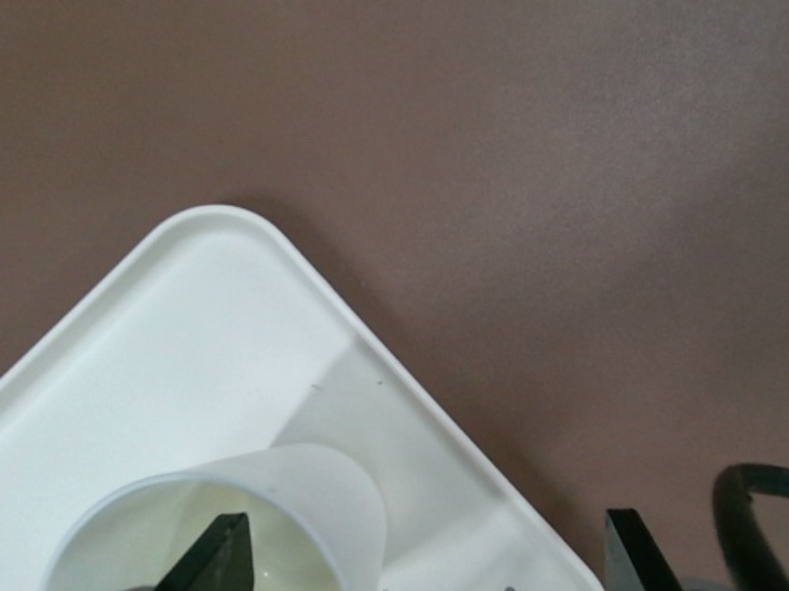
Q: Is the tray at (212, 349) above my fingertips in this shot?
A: Yes
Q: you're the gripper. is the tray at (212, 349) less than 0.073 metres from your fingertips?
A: No
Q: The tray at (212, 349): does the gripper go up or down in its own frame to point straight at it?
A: Up
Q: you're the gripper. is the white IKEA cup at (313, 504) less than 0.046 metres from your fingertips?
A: Yes
